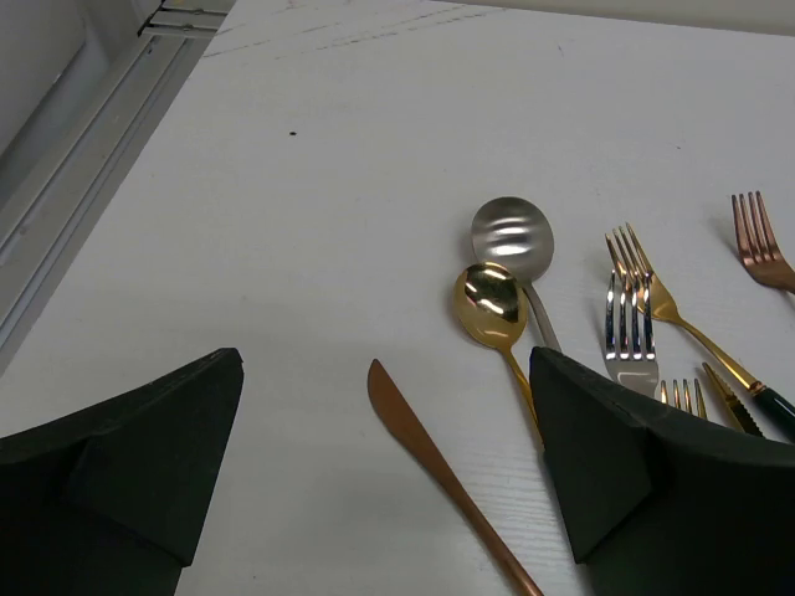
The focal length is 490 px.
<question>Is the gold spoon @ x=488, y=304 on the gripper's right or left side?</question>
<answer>right</answer>
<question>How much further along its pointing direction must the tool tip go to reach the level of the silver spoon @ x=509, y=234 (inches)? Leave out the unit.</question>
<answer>4.5</answer>
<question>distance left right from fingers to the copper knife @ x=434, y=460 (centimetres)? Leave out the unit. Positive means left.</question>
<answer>-2.1</answer>
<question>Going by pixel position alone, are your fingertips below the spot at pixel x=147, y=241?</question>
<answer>yes</answer>
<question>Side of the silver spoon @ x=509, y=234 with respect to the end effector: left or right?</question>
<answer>right</answer>
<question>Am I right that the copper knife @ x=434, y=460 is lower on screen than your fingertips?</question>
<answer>yes</answer>
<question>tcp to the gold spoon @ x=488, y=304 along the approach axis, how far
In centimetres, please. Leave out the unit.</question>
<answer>7.0</answer>
